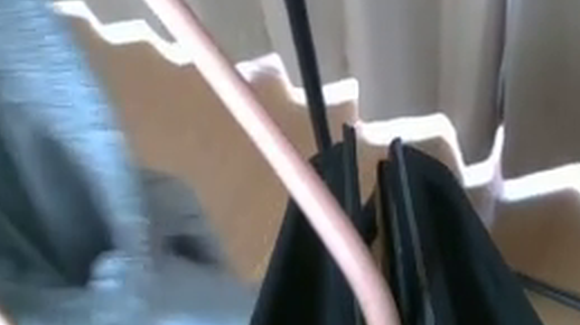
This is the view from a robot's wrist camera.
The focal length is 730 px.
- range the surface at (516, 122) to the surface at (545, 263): 21.9cm
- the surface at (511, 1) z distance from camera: 91.9cm
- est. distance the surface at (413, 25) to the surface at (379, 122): 25.5cm
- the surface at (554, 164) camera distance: 113.1cm
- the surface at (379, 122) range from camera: 125.4cm
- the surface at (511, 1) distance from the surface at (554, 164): 32.6cm
